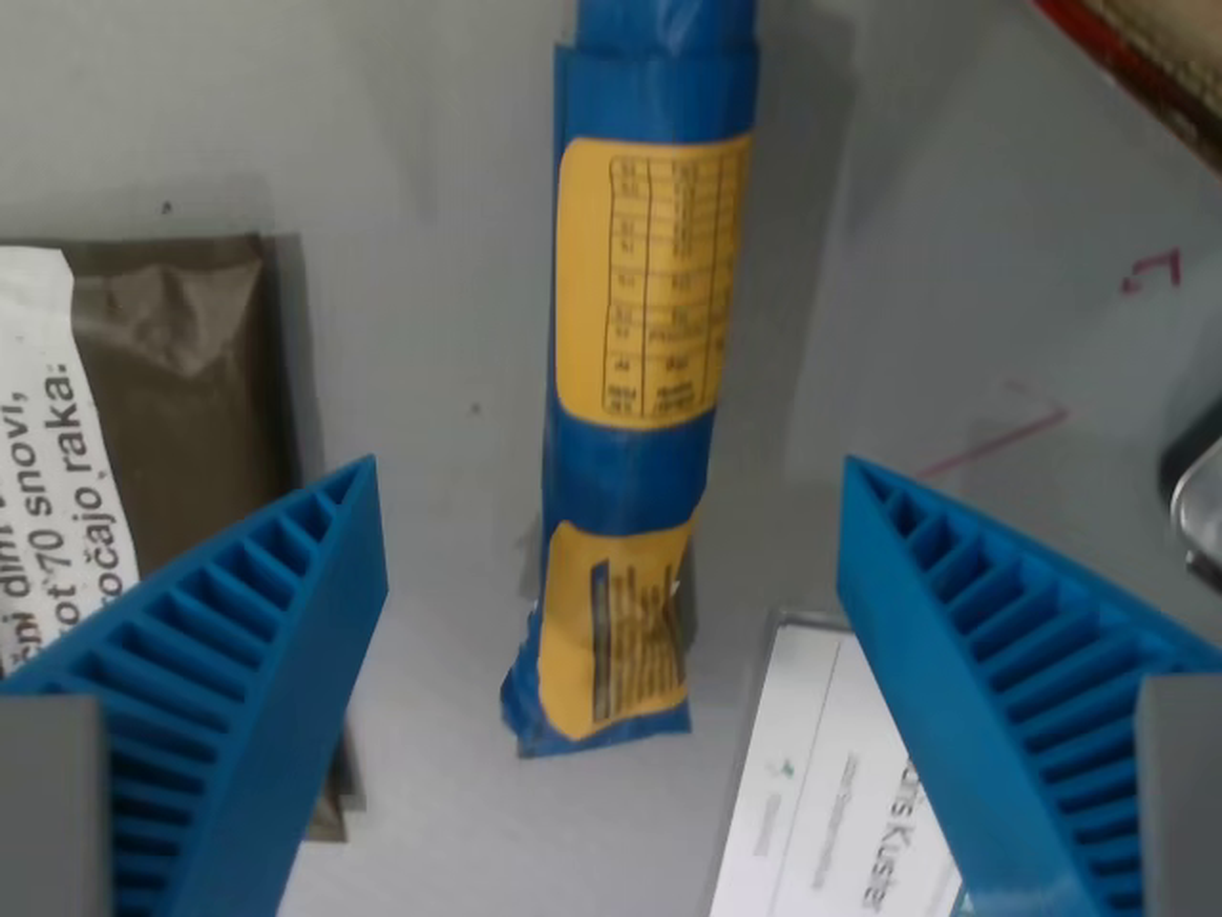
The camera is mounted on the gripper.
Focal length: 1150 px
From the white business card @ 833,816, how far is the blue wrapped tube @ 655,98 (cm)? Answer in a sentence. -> Measured in 3D, the distance from the white business card @ 833,816 to the blue wrapped tube @ 655,98 is 17.7 centimetres.
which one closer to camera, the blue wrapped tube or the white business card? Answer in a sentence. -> Of the blue wrapped tube and the white business card, the one in front from the camera's view is the blue wrapped tube.
